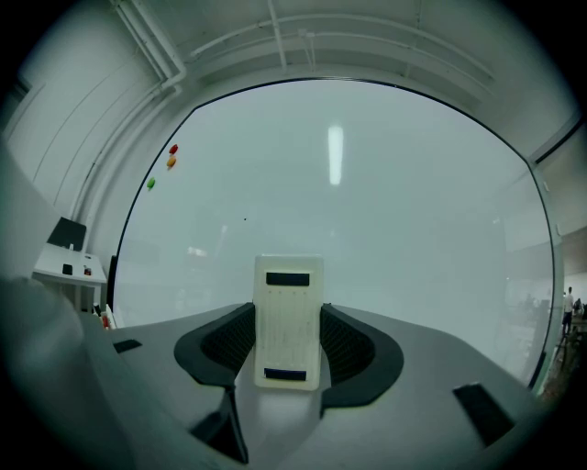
white block eraser position in the image:
x=288, y=321
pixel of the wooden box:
not in view
3D distance between the surface at x=209, y=267 and the surface at x=369, y=232 (centimetres):
17.9
